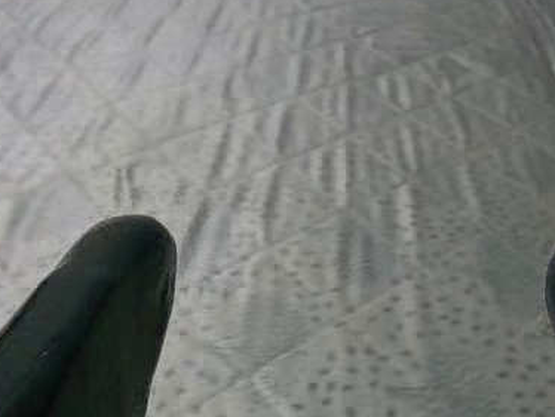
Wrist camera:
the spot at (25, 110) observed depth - 70.8 cm
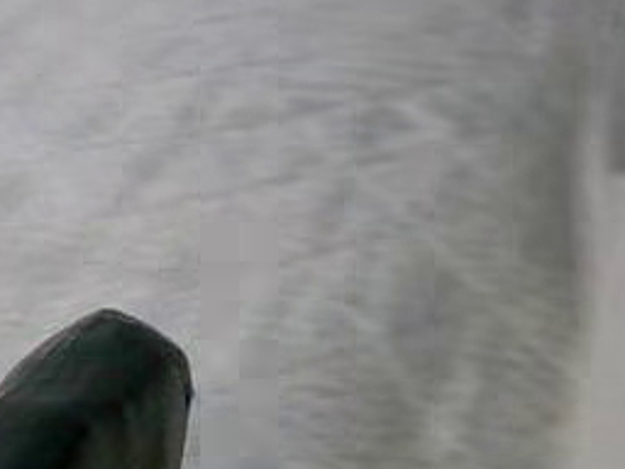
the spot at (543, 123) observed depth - 85.5 cm
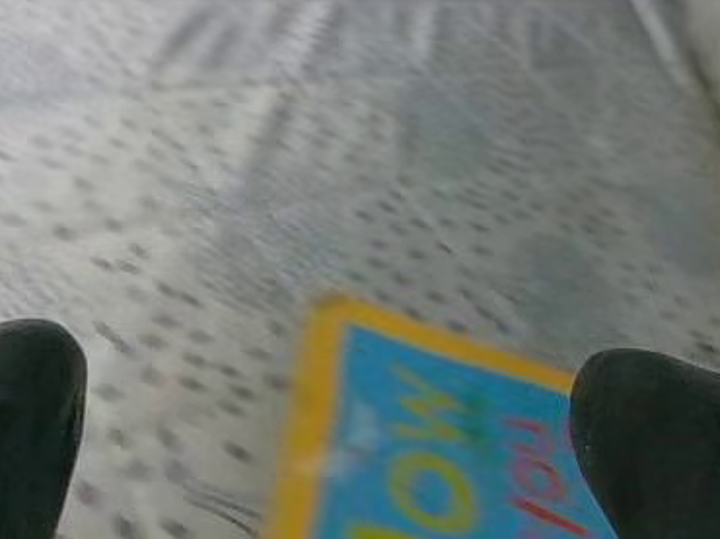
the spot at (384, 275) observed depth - 36.7 cm
